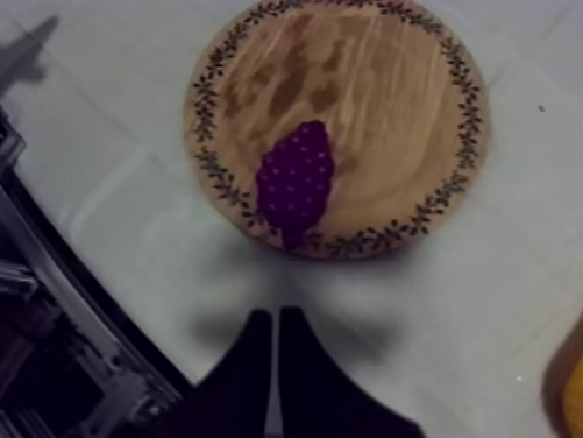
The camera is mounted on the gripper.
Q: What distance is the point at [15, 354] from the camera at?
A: Around 41.8 centimeters.
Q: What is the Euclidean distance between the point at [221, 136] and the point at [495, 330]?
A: Around 32.0 centimeters.
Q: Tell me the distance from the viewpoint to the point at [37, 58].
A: Around 50.5 centimeters.
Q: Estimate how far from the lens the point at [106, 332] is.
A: Around 41.5 centimeters.
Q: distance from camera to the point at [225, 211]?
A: Around 41.9 centimeters.
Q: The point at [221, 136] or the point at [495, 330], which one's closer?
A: The point at [495, 330].
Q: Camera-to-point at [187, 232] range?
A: Around 42.8 centimeters.
